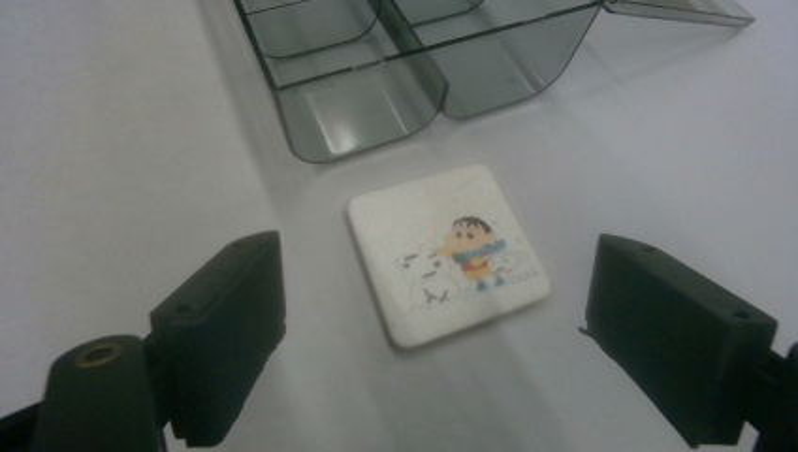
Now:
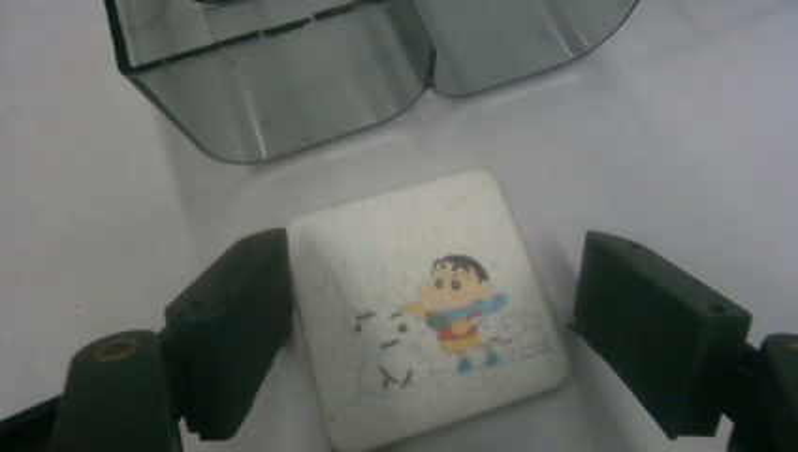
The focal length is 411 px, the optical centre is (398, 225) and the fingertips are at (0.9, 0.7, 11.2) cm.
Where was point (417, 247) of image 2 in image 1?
[442, 213]
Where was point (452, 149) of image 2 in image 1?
[457, 153]
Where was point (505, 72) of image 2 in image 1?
[489, 102]
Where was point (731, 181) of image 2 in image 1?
[650, 173]
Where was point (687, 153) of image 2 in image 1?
[618, 155]
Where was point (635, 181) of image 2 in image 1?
[585, 172]
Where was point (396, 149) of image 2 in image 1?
[418, 154]
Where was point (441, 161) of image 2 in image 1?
[450, 160]
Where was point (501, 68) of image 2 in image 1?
[487, 99]
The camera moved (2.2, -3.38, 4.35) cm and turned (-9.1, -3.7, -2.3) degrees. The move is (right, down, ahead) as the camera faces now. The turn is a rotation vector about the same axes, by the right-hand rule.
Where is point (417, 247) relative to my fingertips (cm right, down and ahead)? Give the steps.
Match in image 1: (442, 213)
Lens distortion: small
Corrected for the turn = (442, 213) rotated by (9.1, 3.7, 2.3) degrees = (472, 149)
Parallax in y = 149 − 247 = -98 px
Pixels from centre = 149 − 225 = -76 px
Depth = (focal length × move down − pixels from centre × move ahead) / parallax = (411 × (-3.38) − (-76) × 4.35) / (-98) = (-1389.18 − (-330.6)) / (-98) = -1058.58 / (-98) = 10.8 cm
Right of the camera = (x − centre x) × depth / focal length = (417 − 398) × 10.8 / 411 = 0.5 cm
Down from the camera = (y − centre y) × depth / focal length = (247 − 225) × 10.8 / 411 = 0.6 cm
From the fingertips = (right, down, depth) − fingertips = (0.5, 0.6, 10.8) − (0.9, 0.7, 11.2) = (-0.4, -0.1, -0.4) cm
Between the fingers? yes
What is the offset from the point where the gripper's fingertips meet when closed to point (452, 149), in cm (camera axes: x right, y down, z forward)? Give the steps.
Match in image 1: (457, 153)
Lens distortion: small
Corrected for the turn = (457, 153) rotated by (9.1, 3.7, 2.3) degrees = (492, 85)
Parallax in y = 85 − 149 = -64 px
Pixels from centre = 85 − 225 = -140 px
Depth = (focal length × move down − pixels from centre × move ahead) / parallax = (411 × (-3.38) − (-140) × 4.35) / (-64) = (-1389.18 − (-609)) / (-64) = -780.18 / (-64) = 12.2 cm
Right of the camera = (x − centre x) × depth / focal length = (452 − 398) × 12.2 / 411 = 1.6 cm
Down from the camera = (y − centre y) × depth / focal length = (149 − 225) × 12.2 / 411 = -2.3 cm
From the fingertips = (right, down, depth) − fingertips = (1.6, -2.3, 12.2) − (0.9, 0.7, 11.2) = (0.7, -3.0, 1.0) cm
Between the fingers? no
